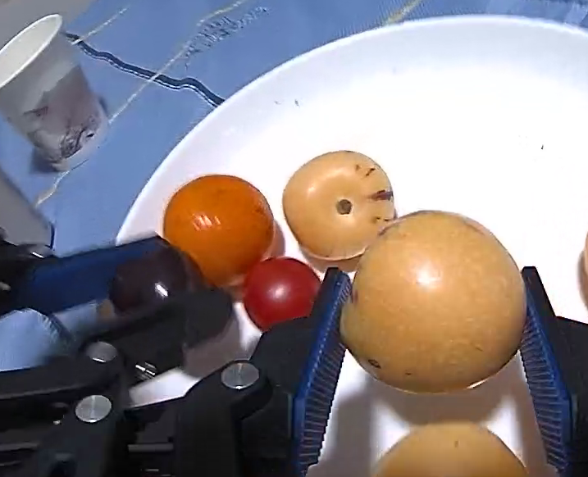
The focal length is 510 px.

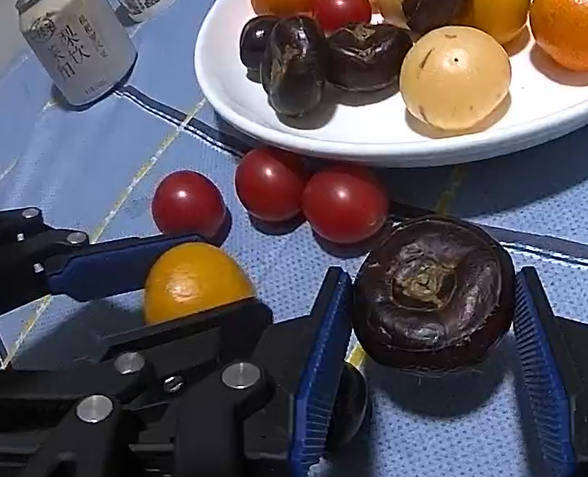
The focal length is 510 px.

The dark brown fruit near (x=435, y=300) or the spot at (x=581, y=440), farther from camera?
the dark brown fruit near (x=435, y=300)
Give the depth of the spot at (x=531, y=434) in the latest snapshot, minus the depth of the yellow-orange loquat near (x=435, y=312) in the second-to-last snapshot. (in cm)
2.9 centimeters
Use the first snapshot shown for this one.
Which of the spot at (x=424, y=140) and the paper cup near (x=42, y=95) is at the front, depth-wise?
the spot at (x=424, y=140)
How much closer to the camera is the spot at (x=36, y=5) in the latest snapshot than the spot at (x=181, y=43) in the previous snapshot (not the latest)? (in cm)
9.6 centimeters
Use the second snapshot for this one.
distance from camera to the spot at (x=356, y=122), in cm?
about 20.9 centimeters
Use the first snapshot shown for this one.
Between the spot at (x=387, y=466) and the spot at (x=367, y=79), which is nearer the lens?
the spot at (x=387, y=466)
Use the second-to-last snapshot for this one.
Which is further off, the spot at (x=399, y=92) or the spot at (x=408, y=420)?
the spot at (x=399, y=92)
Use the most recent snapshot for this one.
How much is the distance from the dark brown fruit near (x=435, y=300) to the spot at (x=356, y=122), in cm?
about 11.7 centimeters
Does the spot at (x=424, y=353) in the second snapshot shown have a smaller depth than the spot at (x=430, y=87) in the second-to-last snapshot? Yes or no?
yes
